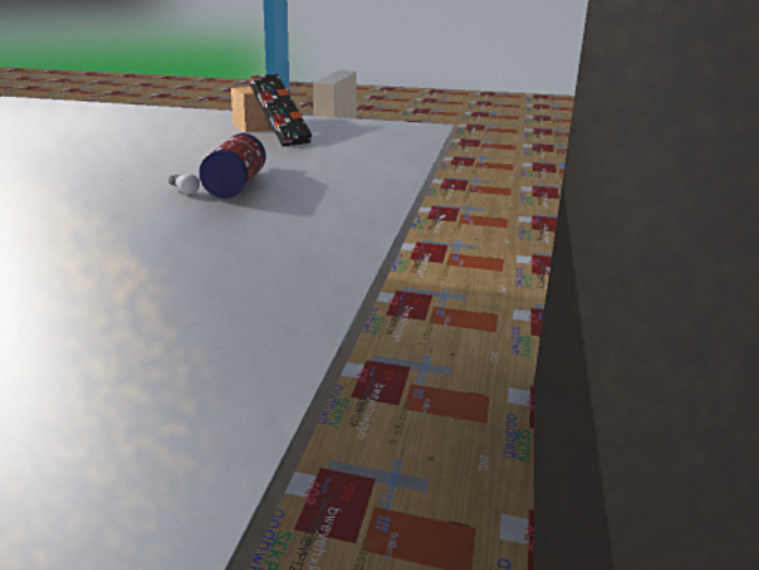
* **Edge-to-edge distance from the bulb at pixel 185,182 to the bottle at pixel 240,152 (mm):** 8 millimeters
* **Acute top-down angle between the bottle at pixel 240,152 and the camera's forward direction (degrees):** 5 degrees
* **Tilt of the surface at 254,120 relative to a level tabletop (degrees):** 90 degrees
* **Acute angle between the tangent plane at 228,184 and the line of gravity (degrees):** 0 degrees
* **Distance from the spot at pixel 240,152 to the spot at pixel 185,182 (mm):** 90 millimeters
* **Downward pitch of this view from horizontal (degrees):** 27 degrees
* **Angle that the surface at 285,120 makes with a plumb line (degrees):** 61 degrees
